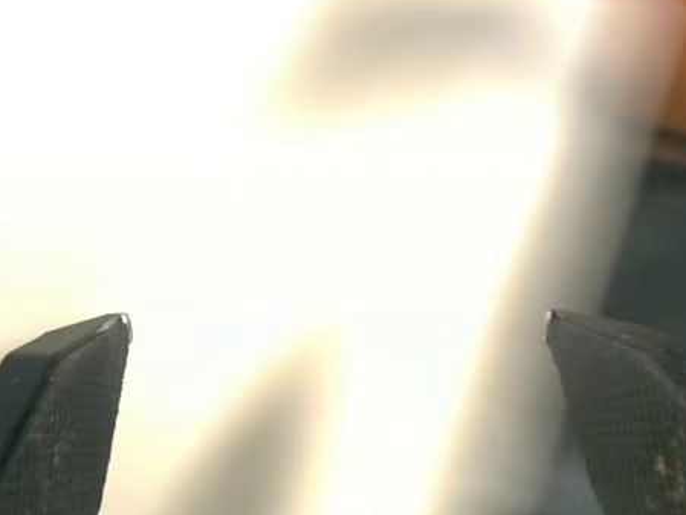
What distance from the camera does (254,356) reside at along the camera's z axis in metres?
0.128

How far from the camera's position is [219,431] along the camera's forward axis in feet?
0.377

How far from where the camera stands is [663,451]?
7.1cm

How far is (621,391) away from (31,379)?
0.241 ft

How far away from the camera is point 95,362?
0.080 meters

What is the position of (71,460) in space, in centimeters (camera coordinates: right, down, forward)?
(-3.4, 2.5, 7.1)

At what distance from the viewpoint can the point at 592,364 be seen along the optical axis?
0.089 metres

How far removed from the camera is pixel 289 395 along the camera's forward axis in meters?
0.130

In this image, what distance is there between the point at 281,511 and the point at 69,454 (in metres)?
0.058

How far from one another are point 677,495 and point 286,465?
2.94 inches

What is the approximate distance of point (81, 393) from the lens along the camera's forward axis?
0.245 ft

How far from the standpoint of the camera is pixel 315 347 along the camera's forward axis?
0.458 ft

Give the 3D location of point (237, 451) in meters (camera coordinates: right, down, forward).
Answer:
(-0.021, 0.038, 0.116)

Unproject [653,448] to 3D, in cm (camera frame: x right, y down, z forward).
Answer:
(3.7, 2.3, 7.3)

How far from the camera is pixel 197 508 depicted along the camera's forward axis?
4.09 inches
